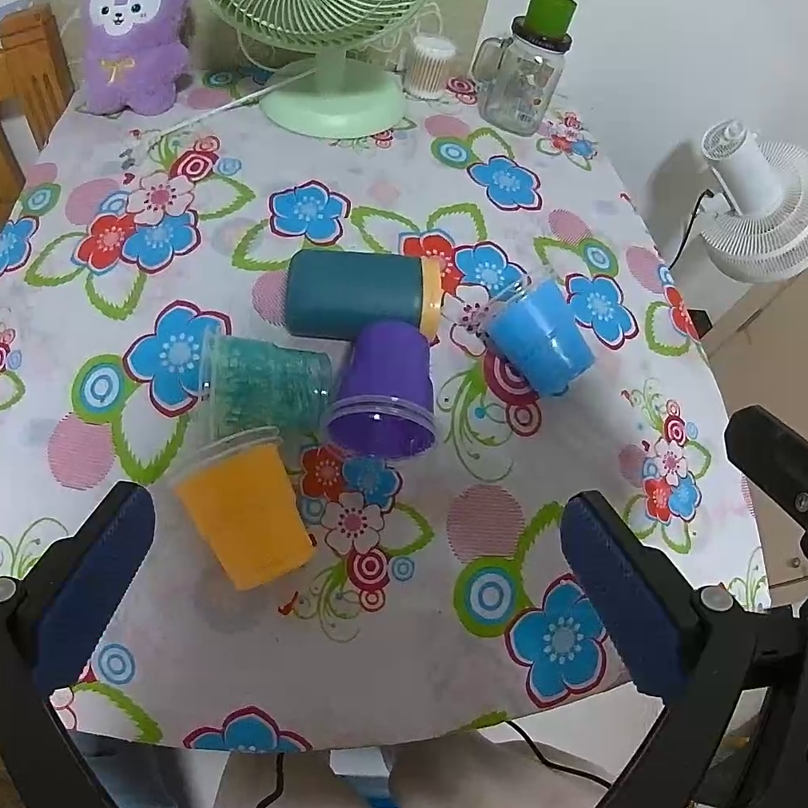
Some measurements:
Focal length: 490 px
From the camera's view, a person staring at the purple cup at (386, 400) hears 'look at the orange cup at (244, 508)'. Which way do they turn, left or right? Left
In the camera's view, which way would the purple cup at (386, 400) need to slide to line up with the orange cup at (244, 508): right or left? Left
